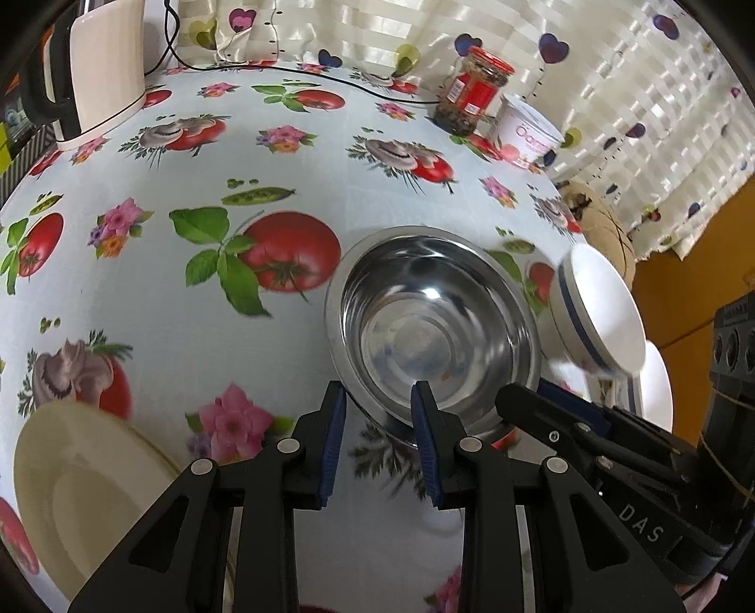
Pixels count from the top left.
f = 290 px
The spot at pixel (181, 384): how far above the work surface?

0 mm

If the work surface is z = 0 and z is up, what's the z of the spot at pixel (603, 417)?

73 mm

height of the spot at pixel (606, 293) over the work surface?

56 mm

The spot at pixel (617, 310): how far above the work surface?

57 mm

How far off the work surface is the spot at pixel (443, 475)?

86 mm

